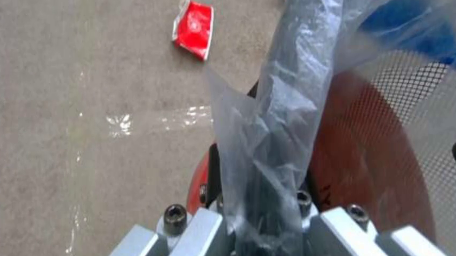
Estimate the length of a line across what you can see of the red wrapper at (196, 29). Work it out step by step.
Real size ≈ 10.3 cm
Endpoints: (173, 22), (212, 34)
Apparent size = √((212 − 173)² + (34 − 22)²) = 41 px
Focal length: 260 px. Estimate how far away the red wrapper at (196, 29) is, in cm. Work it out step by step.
Distance = focal length × real size ÷ apparent size = 260 × 10.3 ÷ 41 = 65.3 cm
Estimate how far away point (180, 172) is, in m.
0.543
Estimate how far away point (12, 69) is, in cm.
57.5
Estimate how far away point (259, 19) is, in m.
0.768
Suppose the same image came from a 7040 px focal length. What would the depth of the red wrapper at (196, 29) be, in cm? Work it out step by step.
Distance = focal length × real size ÷ apparent size = 7040 × 10.3 ÷ 41 = 1768.6 cm
